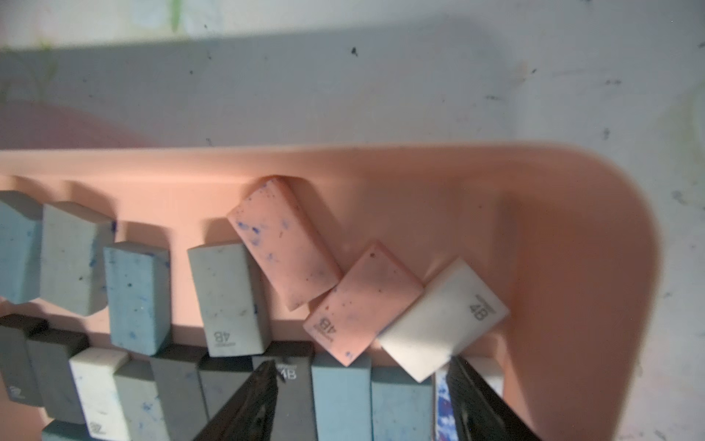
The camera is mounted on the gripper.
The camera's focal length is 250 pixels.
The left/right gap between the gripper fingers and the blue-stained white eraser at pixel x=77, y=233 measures 4.7 in to the left.
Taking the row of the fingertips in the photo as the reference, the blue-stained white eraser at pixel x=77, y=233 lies above it.
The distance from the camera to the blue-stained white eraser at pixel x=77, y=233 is 4.2 in.
